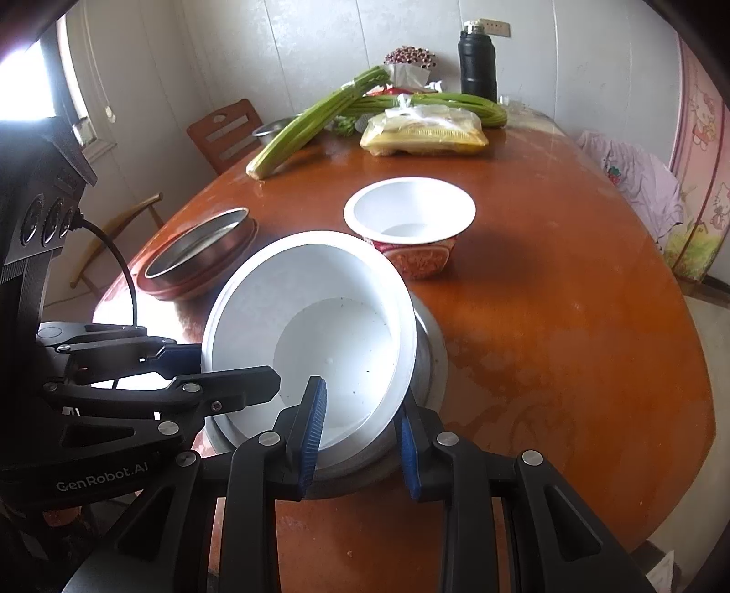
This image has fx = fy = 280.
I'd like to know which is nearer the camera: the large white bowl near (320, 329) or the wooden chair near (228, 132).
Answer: The large white bowl.
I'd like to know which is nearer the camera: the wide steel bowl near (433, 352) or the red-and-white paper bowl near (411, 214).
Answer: The wide steel bowl.
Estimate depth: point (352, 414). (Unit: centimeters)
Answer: 13.5 centimeters.
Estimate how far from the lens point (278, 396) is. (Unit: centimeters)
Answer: 14.9 centimeters.
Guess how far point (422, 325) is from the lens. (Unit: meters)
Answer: 0.154 meters.
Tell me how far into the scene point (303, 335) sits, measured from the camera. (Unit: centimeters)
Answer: 16.3 centimeters.
